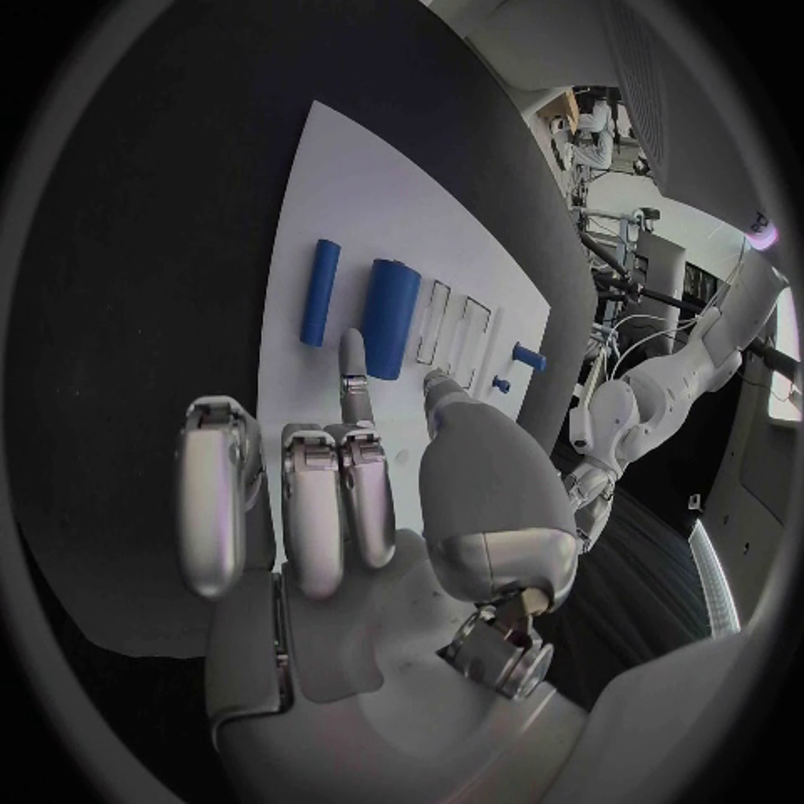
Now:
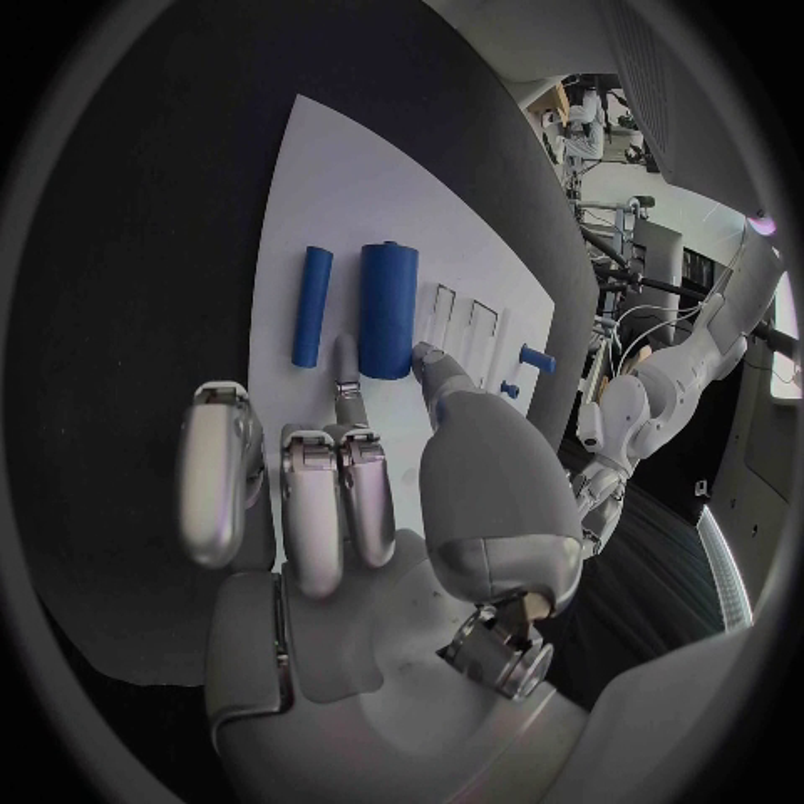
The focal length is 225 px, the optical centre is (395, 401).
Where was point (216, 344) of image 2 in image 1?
[232, 322]
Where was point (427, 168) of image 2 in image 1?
[430, 173]
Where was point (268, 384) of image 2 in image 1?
[278, 361]
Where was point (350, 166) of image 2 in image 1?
[359, 169]
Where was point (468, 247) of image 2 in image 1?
[465, 247]
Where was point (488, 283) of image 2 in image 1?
[483, 283]
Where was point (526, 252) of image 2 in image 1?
[523, 255]
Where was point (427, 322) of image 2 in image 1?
[424, 314]
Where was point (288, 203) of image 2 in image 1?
[303, 200]
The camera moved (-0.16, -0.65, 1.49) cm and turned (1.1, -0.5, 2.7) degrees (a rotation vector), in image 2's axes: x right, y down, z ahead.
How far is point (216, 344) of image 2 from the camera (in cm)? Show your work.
Match in image 1: (232, 322)
Lens distortion: too large to triangulate
Depth ≈ 9.7 cm
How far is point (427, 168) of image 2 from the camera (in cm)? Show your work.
Match in image 1: (430, 173)
Lens distortion: too large to triangulate
Depth ≈ 13.0 cm
